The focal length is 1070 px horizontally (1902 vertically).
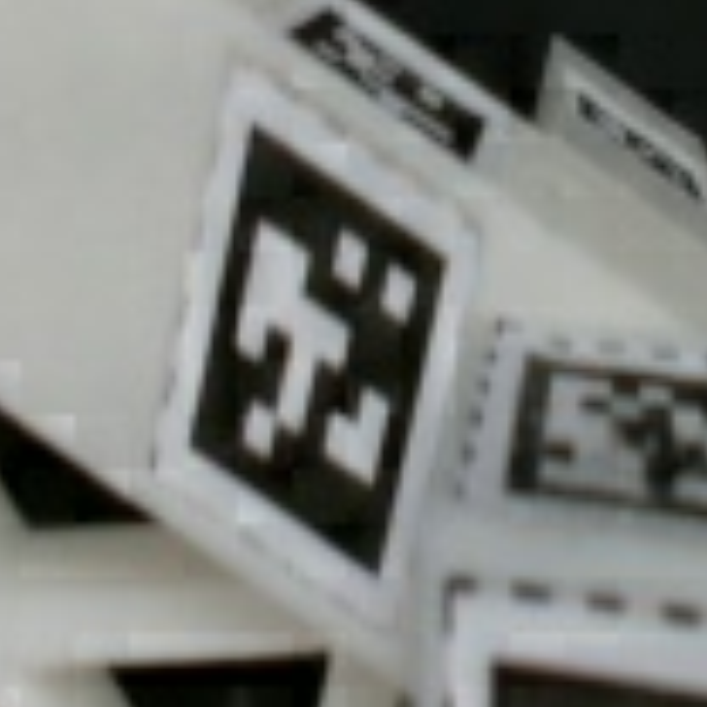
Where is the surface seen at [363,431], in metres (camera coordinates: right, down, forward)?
(0.001, 0.004, 0.104)

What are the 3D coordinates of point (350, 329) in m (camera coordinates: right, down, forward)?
(0.000, -0.001, 0.103)

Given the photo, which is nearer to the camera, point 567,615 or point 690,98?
point 567,615

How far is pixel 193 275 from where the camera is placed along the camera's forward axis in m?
0.105

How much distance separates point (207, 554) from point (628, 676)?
66 millimetres

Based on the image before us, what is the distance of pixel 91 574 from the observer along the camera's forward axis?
0.403 feet

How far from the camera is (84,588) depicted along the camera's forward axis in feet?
0.402

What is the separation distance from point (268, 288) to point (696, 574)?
0.053m

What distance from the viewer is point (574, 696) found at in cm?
6.3

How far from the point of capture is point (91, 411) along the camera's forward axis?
4.27 inches

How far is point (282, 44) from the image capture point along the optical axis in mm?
100

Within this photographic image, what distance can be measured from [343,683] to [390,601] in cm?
1.6

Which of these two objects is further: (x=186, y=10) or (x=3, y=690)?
(x=3, y=690)

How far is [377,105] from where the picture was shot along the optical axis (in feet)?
0.327

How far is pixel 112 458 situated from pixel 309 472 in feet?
0.062

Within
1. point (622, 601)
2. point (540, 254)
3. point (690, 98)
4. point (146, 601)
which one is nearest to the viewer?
point (622, 601)

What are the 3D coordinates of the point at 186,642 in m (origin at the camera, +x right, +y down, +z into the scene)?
(-0.017, 0.017, 0.118)

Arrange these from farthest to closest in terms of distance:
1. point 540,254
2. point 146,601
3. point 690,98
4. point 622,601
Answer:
point 690,98 > point 146,601 > point 540,254 > point 622,601

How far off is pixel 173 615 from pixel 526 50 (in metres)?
0.100

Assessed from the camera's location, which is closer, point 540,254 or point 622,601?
point 622,601

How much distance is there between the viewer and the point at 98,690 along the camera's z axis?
0.425 ft

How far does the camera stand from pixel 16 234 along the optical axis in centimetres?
10.8
